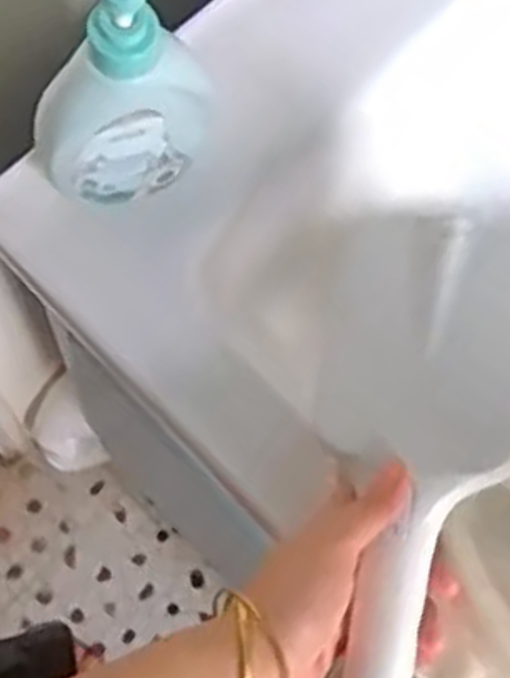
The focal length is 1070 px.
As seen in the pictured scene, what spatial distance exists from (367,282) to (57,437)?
2.566 feet

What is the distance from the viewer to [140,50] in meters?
0.443

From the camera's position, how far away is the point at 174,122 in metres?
0.515

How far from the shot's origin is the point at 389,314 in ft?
1.719

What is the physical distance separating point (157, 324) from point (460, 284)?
181 millimetres

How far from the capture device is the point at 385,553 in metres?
0.490

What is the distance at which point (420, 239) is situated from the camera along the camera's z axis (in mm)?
519

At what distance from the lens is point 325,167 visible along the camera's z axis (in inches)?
24.73

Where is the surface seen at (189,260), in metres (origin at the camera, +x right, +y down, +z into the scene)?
(-0.037, -0.045, 0.601)

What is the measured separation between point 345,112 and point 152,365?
187 millimetres

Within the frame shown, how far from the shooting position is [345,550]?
1.509 feet

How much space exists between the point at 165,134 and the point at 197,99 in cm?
2.4

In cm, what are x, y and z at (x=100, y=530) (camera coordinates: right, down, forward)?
(-19.0, 23.3, 133.2)

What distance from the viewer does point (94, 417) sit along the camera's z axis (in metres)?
1.360

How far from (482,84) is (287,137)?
15.1 centimetres

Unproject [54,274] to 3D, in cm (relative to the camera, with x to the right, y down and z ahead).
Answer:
(-11.1, -3.6, 58.4)

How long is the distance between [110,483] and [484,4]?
851 millimetres

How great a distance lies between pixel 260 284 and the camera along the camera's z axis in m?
0.624
